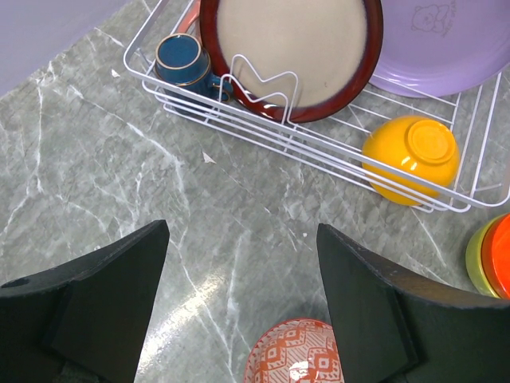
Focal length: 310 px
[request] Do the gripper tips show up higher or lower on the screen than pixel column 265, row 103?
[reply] lower
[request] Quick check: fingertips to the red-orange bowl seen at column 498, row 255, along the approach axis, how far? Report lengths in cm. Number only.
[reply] 6.8
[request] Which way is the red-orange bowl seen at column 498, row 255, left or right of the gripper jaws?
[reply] right
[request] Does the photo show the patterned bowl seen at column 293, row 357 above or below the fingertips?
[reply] below
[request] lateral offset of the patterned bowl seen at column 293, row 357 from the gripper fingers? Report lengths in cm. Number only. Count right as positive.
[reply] 4.9
